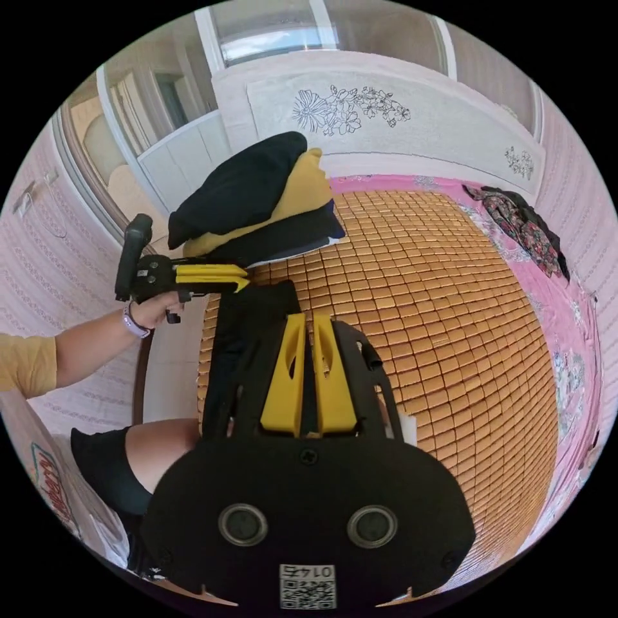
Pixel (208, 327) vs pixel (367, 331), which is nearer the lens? Pixel (367, 331).
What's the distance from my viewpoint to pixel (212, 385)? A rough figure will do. 28 centimetres.
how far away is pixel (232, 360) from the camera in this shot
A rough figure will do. 29 centimetres.
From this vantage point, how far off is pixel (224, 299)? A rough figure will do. 36 centimetres.
